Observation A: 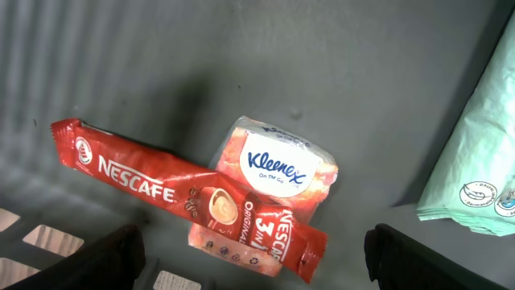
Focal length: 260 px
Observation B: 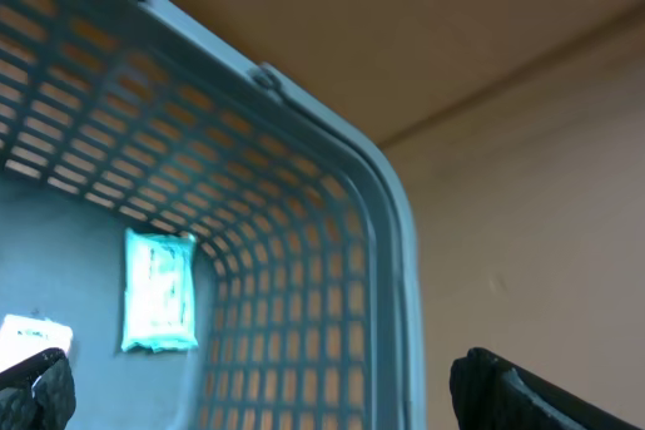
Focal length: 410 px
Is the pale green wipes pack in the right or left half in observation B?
Left

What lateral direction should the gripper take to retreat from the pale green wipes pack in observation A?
Left

